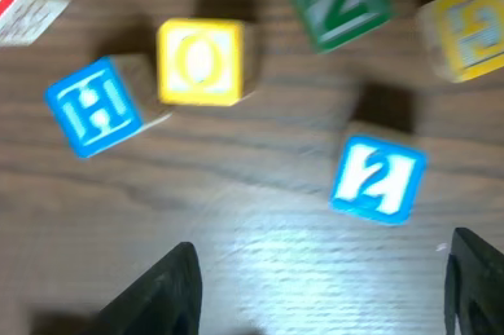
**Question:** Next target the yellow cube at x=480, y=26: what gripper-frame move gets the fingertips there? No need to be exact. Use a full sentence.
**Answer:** In the end effector's own frame, reaching the yellow cube at x=480, y=26 takes a move of 6cm right, 4cm up and 7cm forward.

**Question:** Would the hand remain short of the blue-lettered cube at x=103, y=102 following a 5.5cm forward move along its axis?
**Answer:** Yes.

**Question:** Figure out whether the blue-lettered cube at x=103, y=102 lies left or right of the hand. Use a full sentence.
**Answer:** From the hand's current position, the blue-lettered cube at x=103, y=102 is to the left.

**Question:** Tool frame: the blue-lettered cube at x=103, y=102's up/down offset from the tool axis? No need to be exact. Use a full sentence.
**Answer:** Measured in the wrist cam image, the blue-lettered cube at x=103, y=102's vertical distance from the end effector's aim line is 1cm up.

